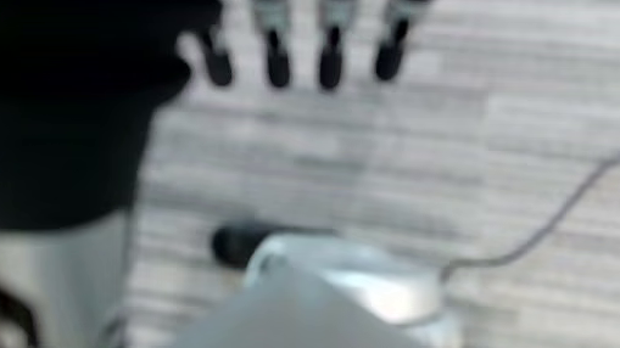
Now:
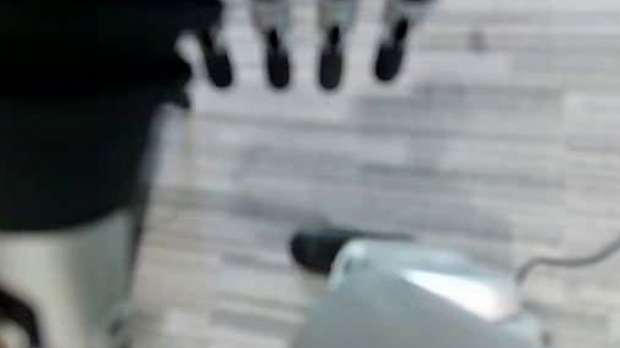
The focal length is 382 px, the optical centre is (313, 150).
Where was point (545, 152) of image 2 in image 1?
[467, 151]
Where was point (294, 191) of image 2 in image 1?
[221, 183]
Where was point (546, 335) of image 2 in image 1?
[459, 328]
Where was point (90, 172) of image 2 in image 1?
on the gripper
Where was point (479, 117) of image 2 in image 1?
[408, 115]
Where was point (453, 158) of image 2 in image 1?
[382, 154]
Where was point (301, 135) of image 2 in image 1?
[232, 126]
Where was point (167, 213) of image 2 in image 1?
hidden
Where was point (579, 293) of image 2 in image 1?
[492, 288]
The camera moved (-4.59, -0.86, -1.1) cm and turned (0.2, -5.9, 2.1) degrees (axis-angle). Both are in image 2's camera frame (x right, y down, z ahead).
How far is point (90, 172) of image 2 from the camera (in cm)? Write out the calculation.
Same point in image 1: it moves with the camera, so can't triangulate
Depth by eye ~ 8.4 cm
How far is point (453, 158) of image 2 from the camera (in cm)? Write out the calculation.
Same point in image 1: (382, 154)
Lens distortion: small
With the camera's turn undone = (382, 154) rotated by (-0.2, 5.9, -2.1) degrees = (424, 152)
Parallax in x = 424 - 453 = -29 px
Pixels from centre = 424 - 313 = 111 px
Depth = (focal length * move right - pixels from centre * move ahead) / parallax = (382 * (-4.59) - 111 * (-1.1)) / (-29) = (-1753.38 - (-122.1)) / (-29) = -1631.28 / (-29) = 56.3 cm
